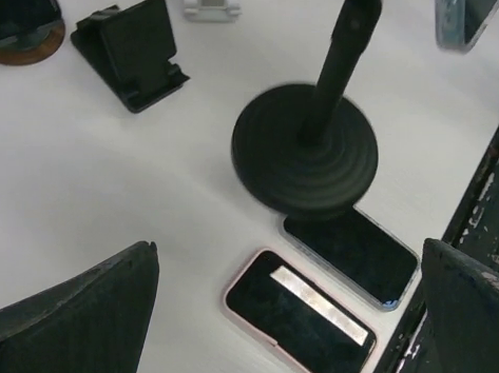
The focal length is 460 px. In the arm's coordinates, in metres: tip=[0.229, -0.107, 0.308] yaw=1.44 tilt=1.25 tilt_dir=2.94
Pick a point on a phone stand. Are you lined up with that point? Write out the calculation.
Phone stand: pixel (122, 39)
Spot straight below the gripper: (221, 327)
Offset right in the picture ≈ -0.107 m
Offset up in the picture ≈ 0.243 m
Picture right, in the arm's axes = (cos(yaw), sin(yaw)) = (cos(1.44), sin(1.44)) = (0.130, 0.991)
Picture up, in the arm's axes = (-sin(yaw), cos(yaw)) = (-0.991, 0.130)
Move = offset right * picture right + offset up * picture up = -0.107 * (0.130, 0.991) + 0.243 * (-0.991, 0.130) = (-0.255, -0.074) m
New position = tip + move = (0.229, -0.107) + (-0.255, -0.074) = (-0.026, -0.181) m
Length of the move = sqrt((-0.255)^2 + (-0.074)^2) = 0.266 m
Lined up (within 0.02 m)? 0.266 >= 0.02, so no
